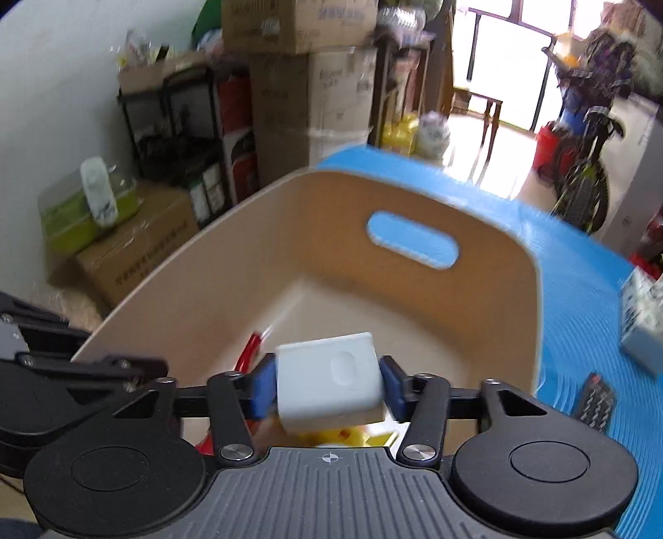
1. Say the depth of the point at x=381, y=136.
About 1281 mm.
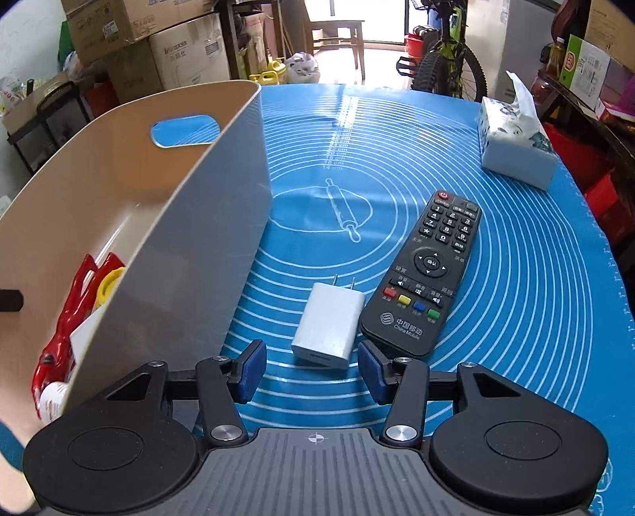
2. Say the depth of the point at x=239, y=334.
About 201 mm.
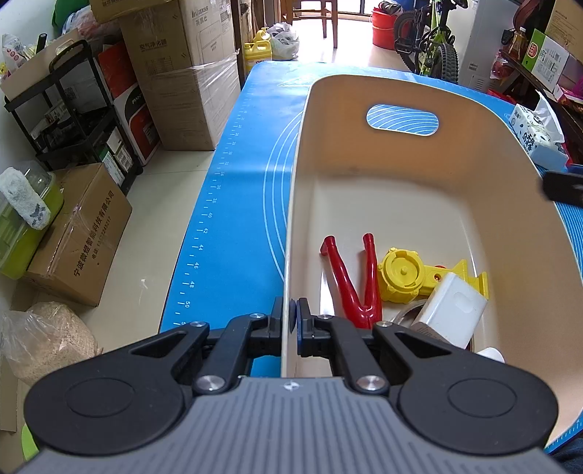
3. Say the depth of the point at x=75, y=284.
About 580 mm.
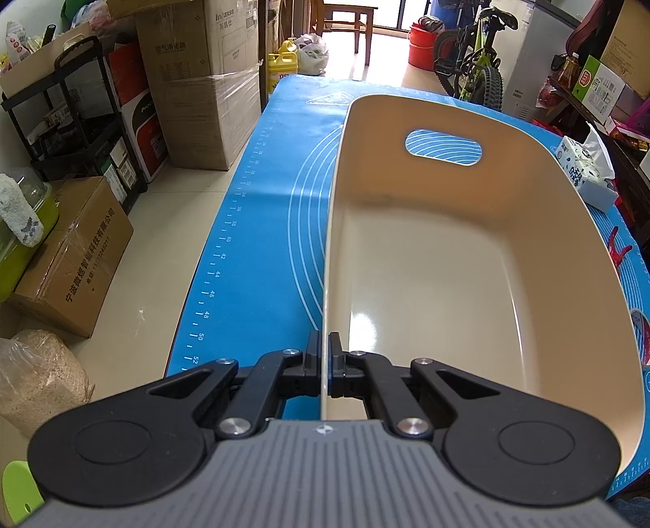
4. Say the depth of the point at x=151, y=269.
About 761 mm.
